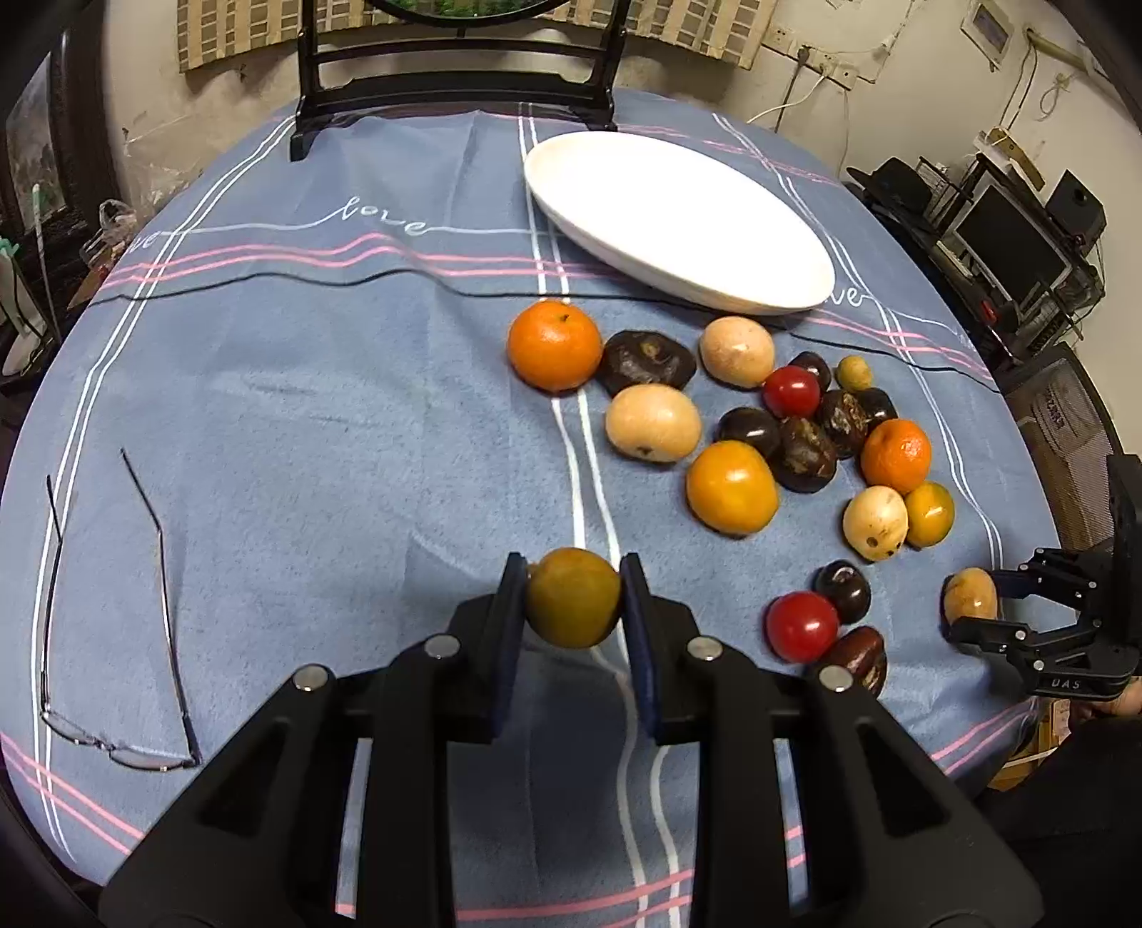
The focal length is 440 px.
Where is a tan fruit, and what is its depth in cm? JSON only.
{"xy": [652, 420], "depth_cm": 17.9}
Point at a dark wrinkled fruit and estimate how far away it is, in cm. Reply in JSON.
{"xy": [632, 355], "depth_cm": 20.6}
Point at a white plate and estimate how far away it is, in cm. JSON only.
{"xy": [660, 210], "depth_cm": 32.0}
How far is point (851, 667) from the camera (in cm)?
13.3
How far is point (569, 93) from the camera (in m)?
0.388
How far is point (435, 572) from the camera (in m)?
0.155
